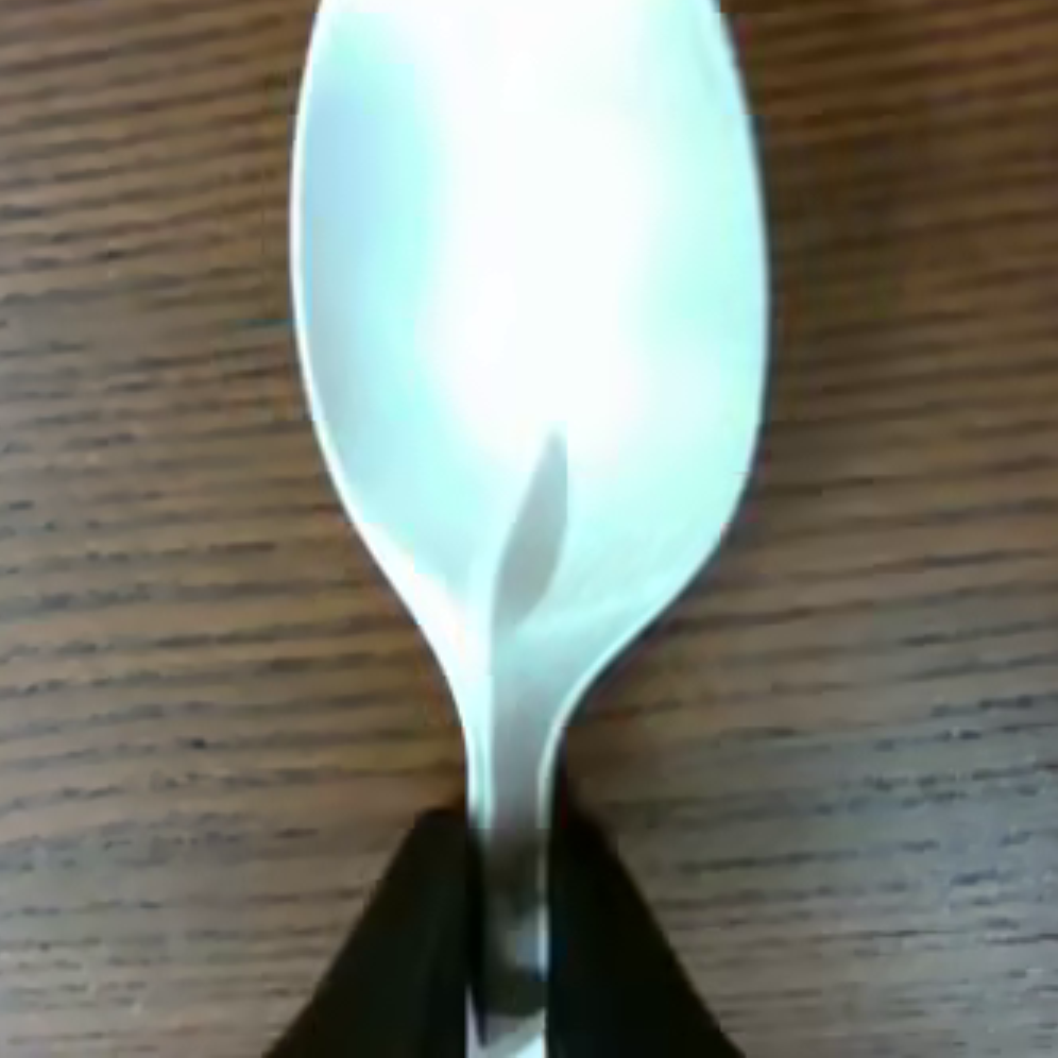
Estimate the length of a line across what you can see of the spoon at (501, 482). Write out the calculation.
Actual size ≈ 3.2 cm
Endpoints: (336, 482), (744, 482)
Size in the image = 744 - 336 = 408 px
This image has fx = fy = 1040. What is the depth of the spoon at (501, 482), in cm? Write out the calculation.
Distance = focal length · actual size / size in the image = 1040 · 3.2 / 408 = 8.2 cm
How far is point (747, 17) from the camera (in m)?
0.083
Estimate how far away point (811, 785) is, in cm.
9.6
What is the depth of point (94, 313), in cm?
8.9
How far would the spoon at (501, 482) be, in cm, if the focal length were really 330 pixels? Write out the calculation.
Distance = focal length · actual size / size in the image = 330 · 3.2 / 408 = 2.6 cm
